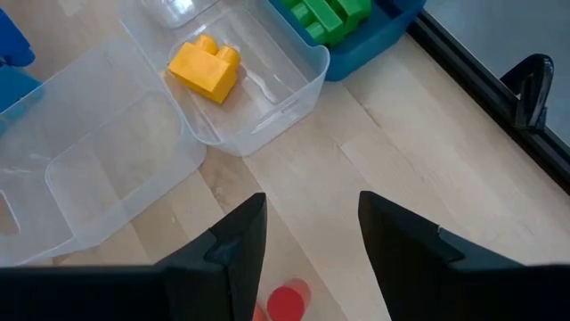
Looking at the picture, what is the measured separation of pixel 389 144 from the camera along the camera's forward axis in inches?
12.09

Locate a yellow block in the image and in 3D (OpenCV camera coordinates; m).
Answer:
[205, 69], at (-0.086, -0.099, 0.311)

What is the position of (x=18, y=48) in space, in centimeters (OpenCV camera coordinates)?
(-29.9, -12.6, 32.0)

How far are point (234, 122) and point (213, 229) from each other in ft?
0.877

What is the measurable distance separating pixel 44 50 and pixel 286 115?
1.186ft

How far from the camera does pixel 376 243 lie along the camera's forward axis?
9.0cm

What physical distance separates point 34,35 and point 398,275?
1.746ft

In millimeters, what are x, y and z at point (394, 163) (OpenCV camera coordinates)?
(114, 3, 302)

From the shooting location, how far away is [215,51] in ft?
1.067

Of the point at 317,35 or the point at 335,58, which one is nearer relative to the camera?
the point at 335,58

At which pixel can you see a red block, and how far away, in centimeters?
(287, 301), 22.7 centimeters

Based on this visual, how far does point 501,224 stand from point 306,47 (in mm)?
258

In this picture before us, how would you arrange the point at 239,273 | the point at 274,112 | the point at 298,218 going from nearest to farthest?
the point at 239,273, the point at 274,112, the point at 298,218

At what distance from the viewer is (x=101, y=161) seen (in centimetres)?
33.7

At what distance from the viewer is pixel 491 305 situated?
47mm

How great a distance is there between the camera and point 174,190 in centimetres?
32.1

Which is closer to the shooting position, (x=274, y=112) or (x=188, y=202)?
(x=274, y=112)

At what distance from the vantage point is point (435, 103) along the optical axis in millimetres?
312

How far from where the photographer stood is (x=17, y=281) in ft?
0.112
